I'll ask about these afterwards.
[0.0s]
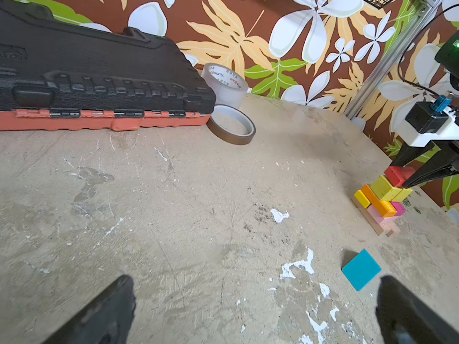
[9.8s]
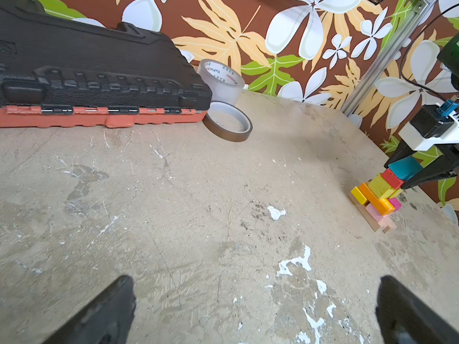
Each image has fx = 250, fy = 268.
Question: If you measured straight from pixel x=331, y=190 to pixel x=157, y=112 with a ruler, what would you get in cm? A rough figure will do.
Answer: roughly 31 centimetres

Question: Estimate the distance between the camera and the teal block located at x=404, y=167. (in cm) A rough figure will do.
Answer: roughly 36 centimetres

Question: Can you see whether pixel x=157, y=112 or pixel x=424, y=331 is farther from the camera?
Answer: pixel x=157, y=112

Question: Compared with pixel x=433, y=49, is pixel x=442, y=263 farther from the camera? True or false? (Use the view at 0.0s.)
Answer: false

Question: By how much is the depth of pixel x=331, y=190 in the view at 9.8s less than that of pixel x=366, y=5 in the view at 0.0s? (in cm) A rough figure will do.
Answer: 15 centimetres

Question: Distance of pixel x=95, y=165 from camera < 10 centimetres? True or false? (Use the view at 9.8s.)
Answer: false

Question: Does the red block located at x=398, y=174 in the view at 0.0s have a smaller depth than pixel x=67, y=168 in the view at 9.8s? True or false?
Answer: false

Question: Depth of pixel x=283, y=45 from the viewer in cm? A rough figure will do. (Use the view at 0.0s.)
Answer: roughly 58 centimetres

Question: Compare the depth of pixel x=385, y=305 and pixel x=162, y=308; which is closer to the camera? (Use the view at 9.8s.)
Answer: pixel x=385, y=305

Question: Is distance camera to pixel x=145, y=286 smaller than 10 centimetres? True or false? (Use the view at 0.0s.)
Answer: false

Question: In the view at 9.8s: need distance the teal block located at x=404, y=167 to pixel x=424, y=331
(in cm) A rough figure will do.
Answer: roughly 38 centimetres

